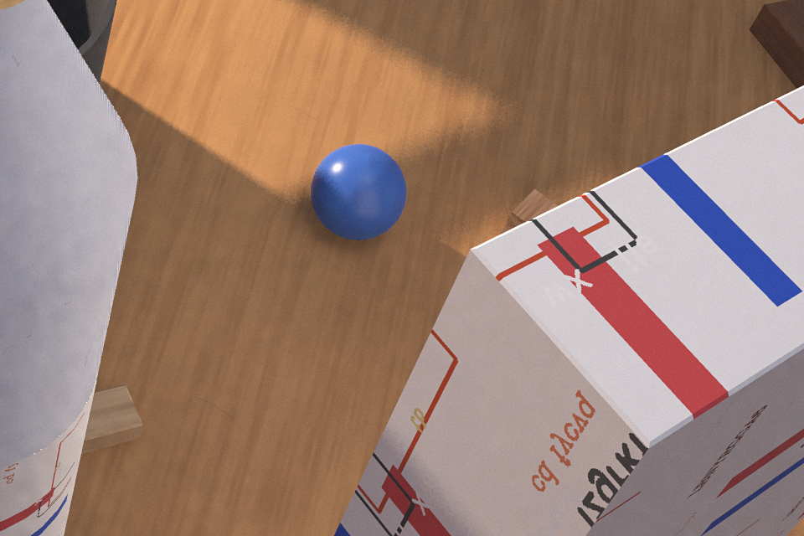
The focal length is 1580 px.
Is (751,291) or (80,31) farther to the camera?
(80,31)

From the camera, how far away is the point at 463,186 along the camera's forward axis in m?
0.75

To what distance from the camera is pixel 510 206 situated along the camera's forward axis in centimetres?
75.3

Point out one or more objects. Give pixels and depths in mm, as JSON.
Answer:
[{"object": "ball", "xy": [358, 192], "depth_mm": 681}]

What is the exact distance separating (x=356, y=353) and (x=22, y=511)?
244 millimetres

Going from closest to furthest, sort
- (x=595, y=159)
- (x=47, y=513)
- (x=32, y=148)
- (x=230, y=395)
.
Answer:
1. (x=32, y=148)
2. (x=47, y=513)
3. (x=230, y=395)
4. (x=595, y=159)

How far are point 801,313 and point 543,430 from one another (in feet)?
0.20

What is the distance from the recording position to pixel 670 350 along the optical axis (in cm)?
31.3

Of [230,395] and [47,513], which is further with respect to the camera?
[230,395]

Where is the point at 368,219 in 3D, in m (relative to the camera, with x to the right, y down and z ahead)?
(-0.015, -0.021, 0.686)

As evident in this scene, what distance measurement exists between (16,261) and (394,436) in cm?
9.5

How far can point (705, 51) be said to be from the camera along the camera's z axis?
86.7 centimetres

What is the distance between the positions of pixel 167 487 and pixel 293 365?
3.21 inches

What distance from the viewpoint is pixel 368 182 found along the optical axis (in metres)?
0.68

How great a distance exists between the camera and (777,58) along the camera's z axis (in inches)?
34.43

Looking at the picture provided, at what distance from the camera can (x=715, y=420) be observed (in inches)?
12.60

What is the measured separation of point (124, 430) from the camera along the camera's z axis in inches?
23.93

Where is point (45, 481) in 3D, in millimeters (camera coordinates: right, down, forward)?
(-101, 61, 447)
